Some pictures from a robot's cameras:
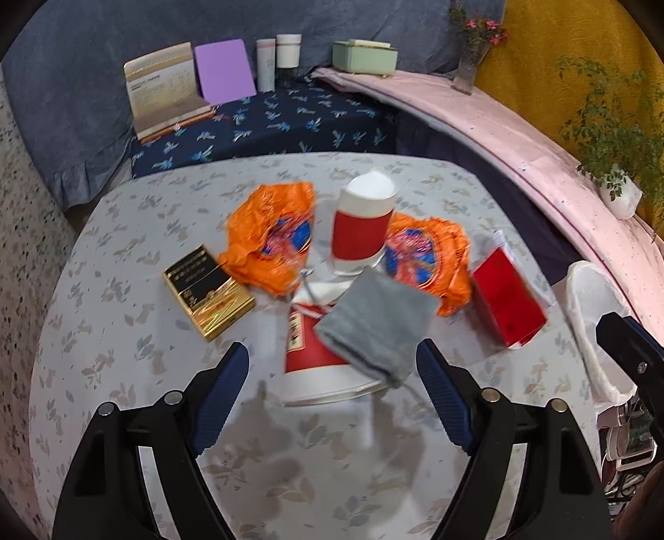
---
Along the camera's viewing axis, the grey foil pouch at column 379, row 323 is 17.8cm out.
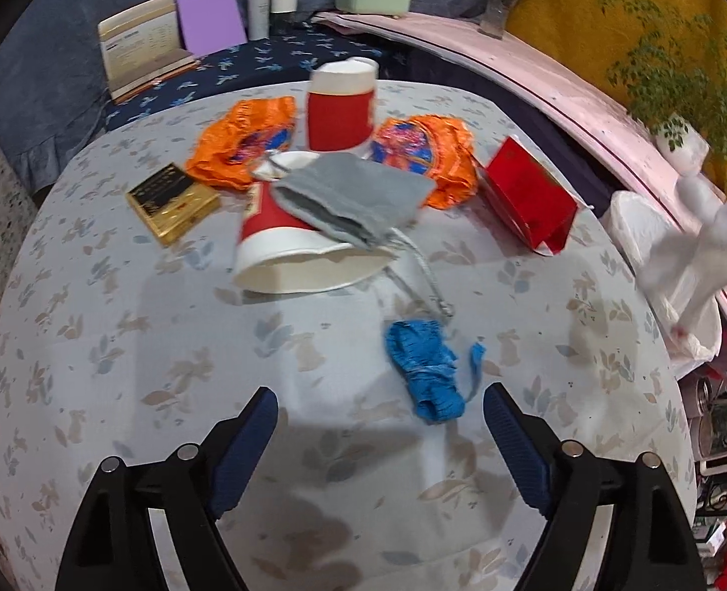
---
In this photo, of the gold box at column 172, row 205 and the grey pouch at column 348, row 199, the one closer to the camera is the grey pouch.
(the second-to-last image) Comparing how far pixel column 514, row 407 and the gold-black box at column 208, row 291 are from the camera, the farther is the gold-black box at column 208, row 291.
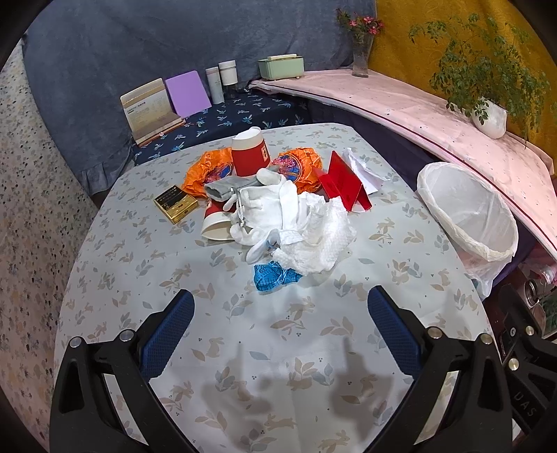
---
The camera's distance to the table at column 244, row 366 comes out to 17.9cm.
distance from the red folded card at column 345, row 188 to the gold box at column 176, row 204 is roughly 27.7cm
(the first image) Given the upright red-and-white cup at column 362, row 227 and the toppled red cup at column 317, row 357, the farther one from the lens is the upright red-and-white cup.
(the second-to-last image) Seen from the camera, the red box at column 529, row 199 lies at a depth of 20.6cm.
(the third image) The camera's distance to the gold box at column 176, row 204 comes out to 33.8cm.
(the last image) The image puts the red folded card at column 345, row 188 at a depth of 30.2cm.
